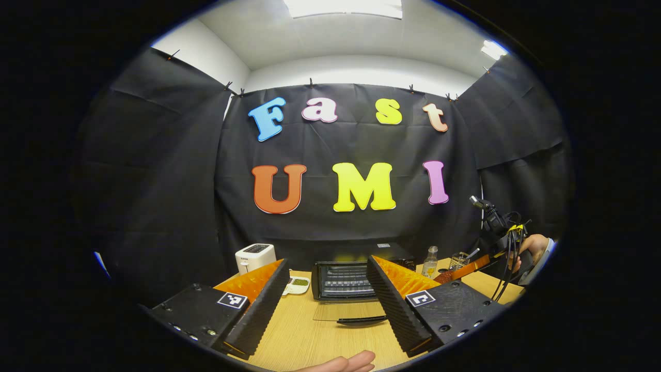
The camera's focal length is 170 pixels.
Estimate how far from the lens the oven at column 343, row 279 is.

The depth is 54.5 centimetres.

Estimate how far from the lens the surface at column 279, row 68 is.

The depth is 116.4 centimetres.

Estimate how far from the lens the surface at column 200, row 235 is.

The depth is 61.8 centimetres.

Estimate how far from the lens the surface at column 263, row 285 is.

The depth is 8.8 centimetres.

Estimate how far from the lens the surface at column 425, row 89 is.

The depth is 95.4 centimetres.

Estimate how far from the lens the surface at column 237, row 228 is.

The depth is 78.3 centimetres.

